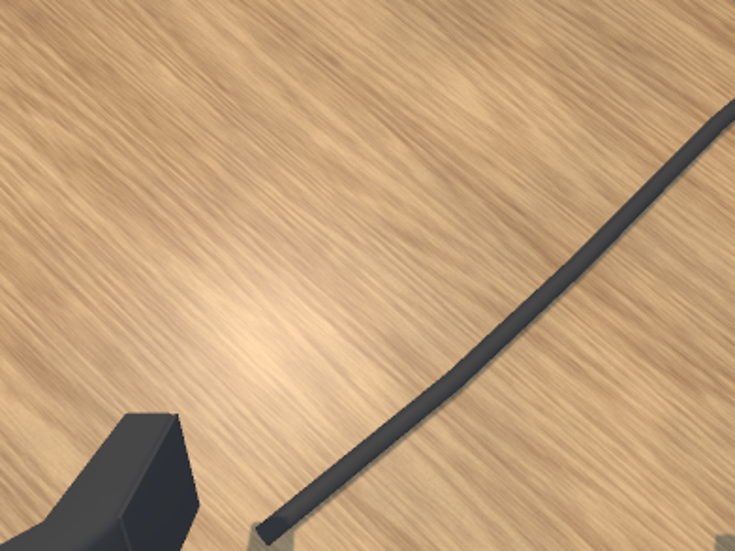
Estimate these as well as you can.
TCP lateral offset to point (258, 463) = 2.2 inches left.
point (258, 463) forward offset from the gripper tips along the gripper's axis = 1.8 inches.
